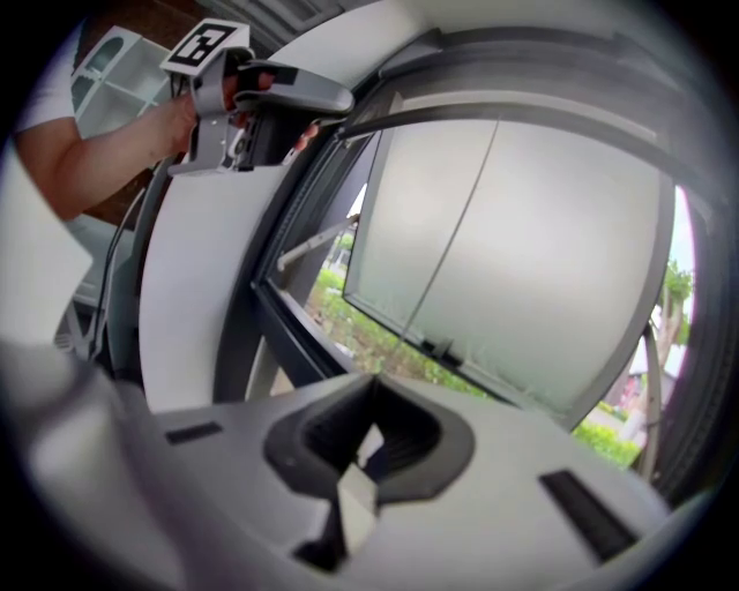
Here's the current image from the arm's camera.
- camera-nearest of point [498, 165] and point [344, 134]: point [498, 165]
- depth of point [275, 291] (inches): 14.6
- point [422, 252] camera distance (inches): 18.5
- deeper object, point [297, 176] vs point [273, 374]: point [273, 374]
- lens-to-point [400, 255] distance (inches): 20.3
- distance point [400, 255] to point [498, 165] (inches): 14.1
